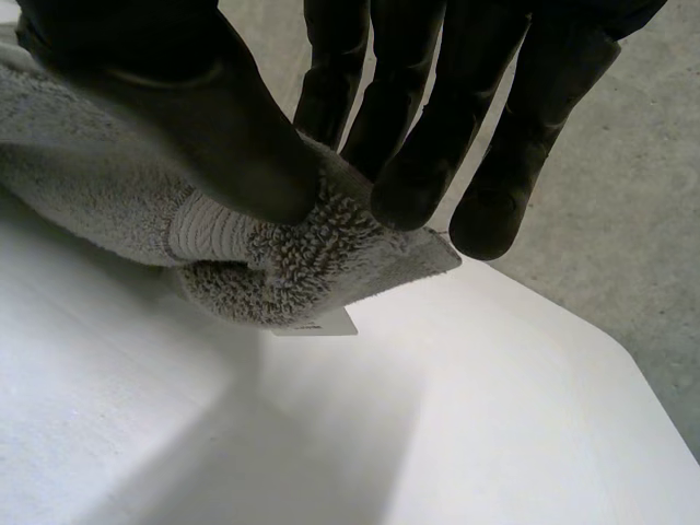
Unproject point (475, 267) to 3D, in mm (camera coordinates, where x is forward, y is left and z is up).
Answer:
(607, -182, -12)

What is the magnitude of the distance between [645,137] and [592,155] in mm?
66

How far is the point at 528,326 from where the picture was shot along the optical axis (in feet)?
1.698

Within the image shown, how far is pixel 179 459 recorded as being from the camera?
19.1 centimetres

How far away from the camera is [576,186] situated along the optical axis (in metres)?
0.612

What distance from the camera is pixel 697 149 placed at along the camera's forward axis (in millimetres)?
557

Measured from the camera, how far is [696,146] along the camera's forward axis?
0.557 m

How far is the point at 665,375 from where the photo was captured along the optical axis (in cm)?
63.8

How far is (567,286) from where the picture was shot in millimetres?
651

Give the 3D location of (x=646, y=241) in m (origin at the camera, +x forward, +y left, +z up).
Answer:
(0.602, -0.424, 0.025)

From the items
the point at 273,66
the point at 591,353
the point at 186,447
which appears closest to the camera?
the point at 186,447

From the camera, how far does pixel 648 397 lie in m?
0.516

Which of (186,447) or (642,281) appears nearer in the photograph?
(186,447)

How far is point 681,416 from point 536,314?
313 millimetres

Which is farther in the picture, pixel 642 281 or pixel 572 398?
pixel 642 281

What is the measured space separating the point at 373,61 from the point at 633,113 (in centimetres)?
37.0

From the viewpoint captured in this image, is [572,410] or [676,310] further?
[676,310]

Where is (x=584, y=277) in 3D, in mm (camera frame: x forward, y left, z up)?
(640, -356, -27)

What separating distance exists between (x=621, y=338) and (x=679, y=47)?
1.314 ft

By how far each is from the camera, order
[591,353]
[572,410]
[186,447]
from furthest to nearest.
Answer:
[591,353], [572,410], [186,447]

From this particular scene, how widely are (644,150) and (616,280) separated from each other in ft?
0.610

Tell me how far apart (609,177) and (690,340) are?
0.266 m

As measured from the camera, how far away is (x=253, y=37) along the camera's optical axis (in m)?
0.709
